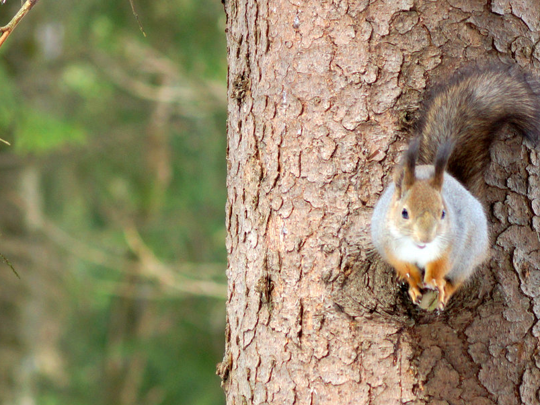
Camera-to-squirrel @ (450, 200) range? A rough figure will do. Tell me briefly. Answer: The squirrel @ (450, 200) is at a depth of 96 cm.
